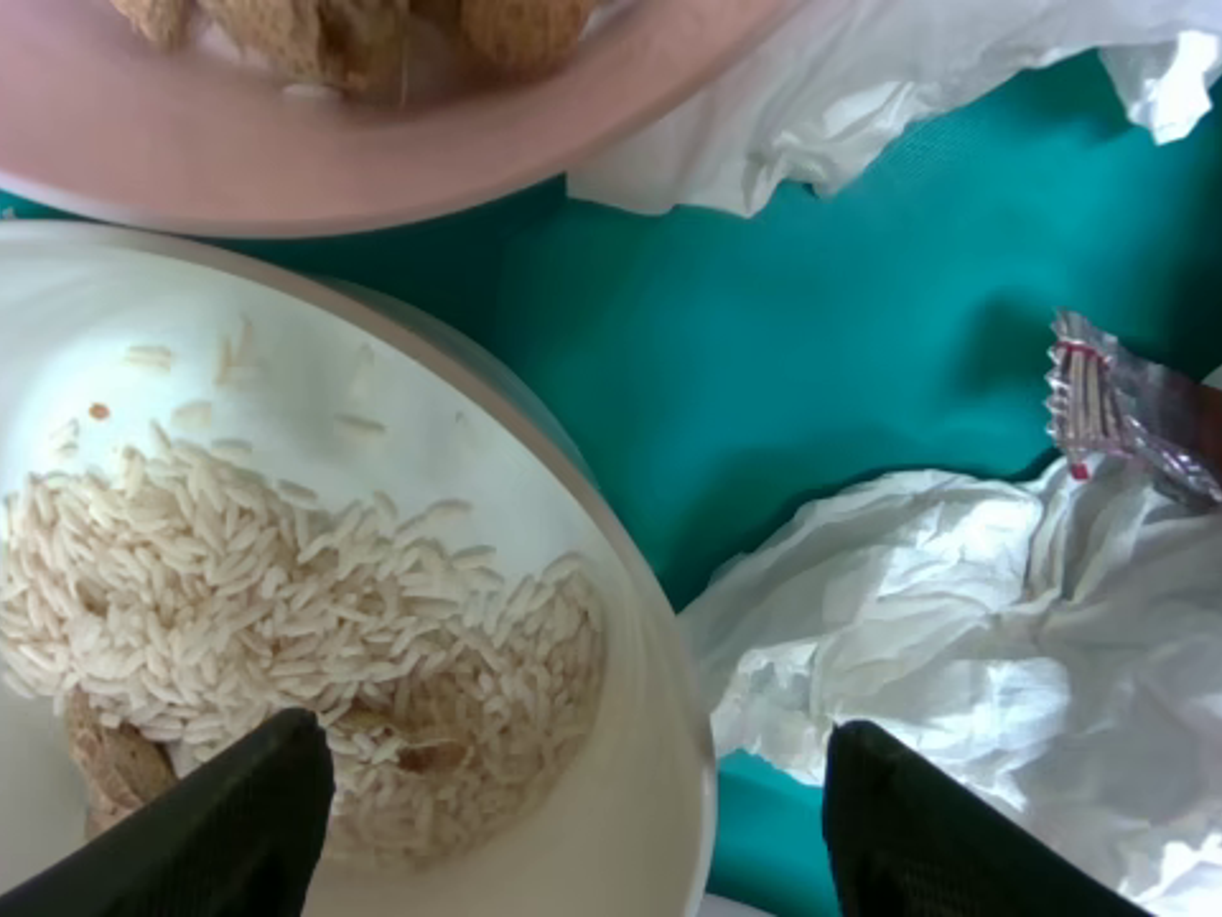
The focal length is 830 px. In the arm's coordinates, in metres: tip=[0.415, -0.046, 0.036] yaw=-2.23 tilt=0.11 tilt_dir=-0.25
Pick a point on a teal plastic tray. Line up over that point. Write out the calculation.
Teal plastic tray: pixel (790, 352)
Where the gripper would land: (582, 624)
Error right in the picture: about 0.028 m
Error up in the picture: about 0.039 m
Picture right, in the arm's axes = (cos(yaw), sin(yaw)) = (cos(-2.23), sin(-2.23)) = (-0.612, -0.790)
Picture up, in the arm's axes = (-sin(yaw), cos(yaw)) = (0.790, -0.612)
Move = error right * picture right + error up * picture up = 0.028 * (-0.612, -0.790) + 0.039 * (0.790, -0.612) = (0.014, -0.046) m
Target = tip + move = (0.415, -0.046) + (0.014, -0.046) = (0.429, -0.092) m
Length of the move = sqrt(0.014^2 + (-0.046)^2) = 0.048 m
Lined up to begin with (within 0.02 m)? 0.048 >= 0.02, so no
